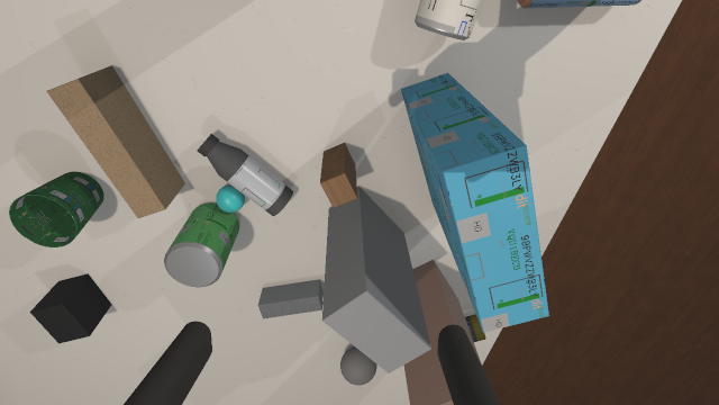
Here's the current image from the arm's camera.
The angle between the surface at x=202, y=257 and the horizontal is 1 deg.
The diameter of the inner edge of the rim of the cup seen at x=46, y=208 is 77 mm.
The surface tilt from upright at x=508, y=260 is 90 deg.
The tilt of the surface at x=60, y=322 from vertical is 90 deg.
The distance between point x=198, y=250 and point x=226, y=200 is 81 mm.
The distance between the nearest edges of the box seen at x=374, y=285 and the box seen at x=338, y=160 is 32 mm.
